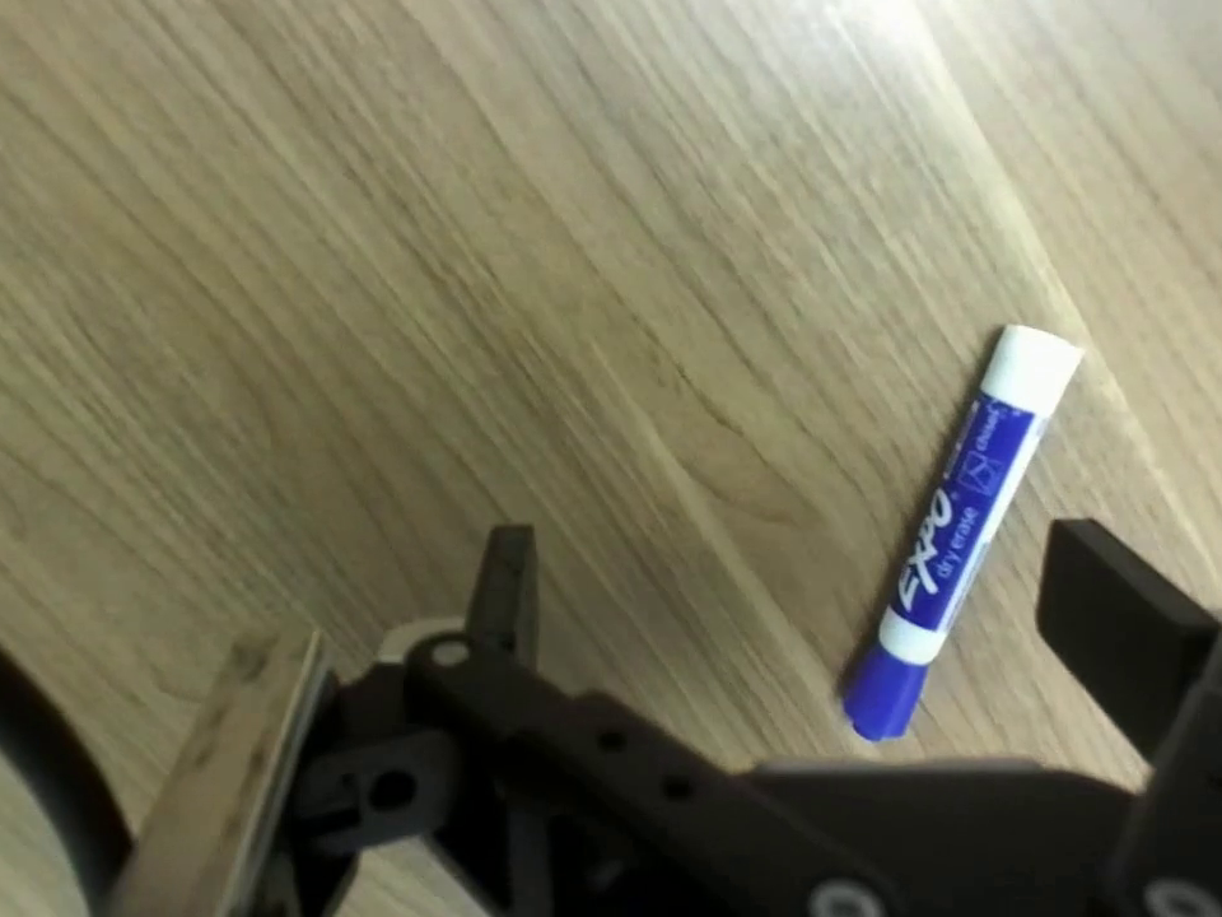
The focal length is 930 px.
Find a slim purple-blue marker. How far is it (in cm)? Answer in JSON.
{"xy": [952, 508], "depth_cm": 24.5}
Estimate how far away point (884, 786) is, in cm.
9.4
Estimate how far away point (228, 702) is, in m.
0.103
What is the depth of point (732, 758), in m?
0.291
